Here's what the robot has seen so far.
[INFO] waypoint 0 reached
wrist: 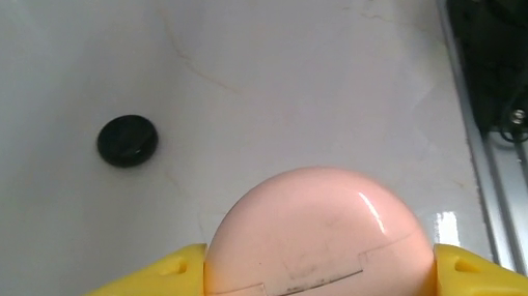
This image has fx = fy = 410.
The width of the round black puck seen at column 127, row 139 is 4.9 centimetres.
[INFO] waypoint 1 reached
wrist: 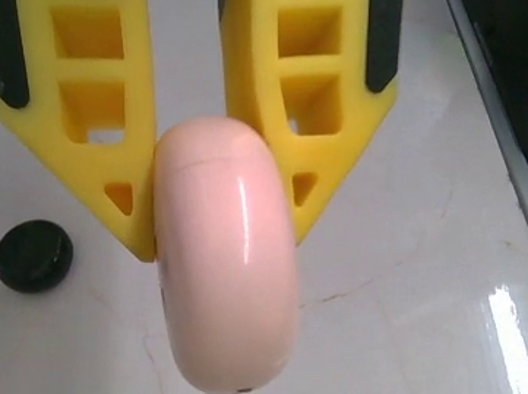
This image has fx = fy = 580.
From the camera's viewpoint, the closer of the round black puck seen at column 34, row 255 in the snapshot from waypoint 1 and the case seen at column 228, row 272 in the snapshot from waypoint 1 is the case.
